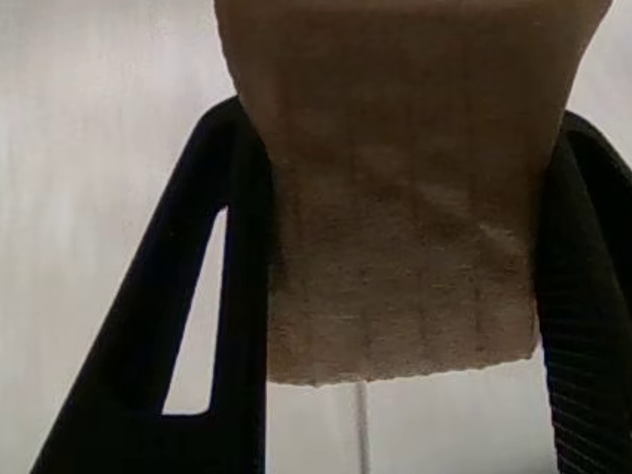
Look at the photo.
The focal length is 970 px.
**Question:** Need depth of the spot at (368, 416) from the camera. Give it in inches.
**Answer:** The spot at (368, 416) sits about 15.9 inches away.

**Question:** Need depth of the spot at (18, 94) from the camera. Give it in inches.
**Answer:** The spot at (18, 94) sits about 10.0 inches away.

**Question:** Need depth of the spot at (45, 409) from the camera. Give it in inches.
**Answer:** The spot at (45, 409) sits about 13.5 inches away.

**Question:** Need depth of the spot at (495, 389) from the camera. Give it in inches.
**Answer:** The spot at (495, 389) sits about 16.4 inches away.

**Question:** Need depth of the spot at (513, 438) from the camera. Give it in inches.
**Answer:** The spot at (513, 438) sits about 16.8 inches away.

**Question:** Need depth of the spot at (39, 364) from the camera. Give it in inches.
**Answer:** The spot at (39, 364) sits about 12.8 inches away.

